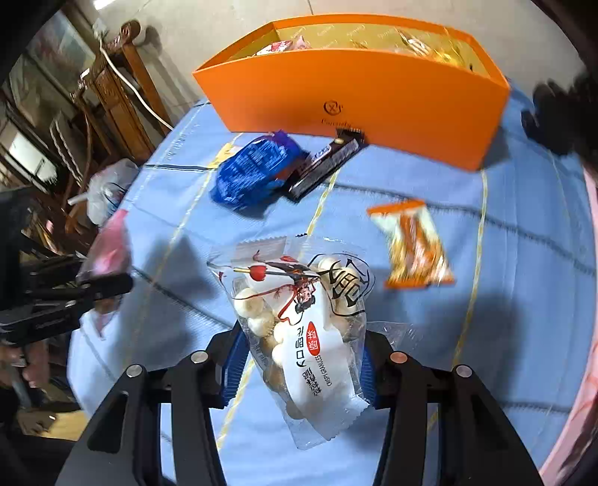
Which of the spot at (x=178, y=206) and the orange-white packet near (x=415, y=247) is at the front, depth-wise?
orange-white packet near (x=415, y=247)
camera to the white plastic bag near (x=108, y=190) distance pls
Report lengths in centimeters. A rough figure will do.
61
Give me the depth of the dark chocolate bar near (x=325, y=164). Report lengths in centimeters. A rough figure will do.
22
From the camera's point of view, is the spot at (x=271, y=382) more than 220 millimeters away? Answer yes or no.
No
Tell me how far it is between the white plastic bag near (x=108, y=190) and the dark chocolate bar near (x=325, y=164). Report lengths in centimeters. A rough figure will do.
84
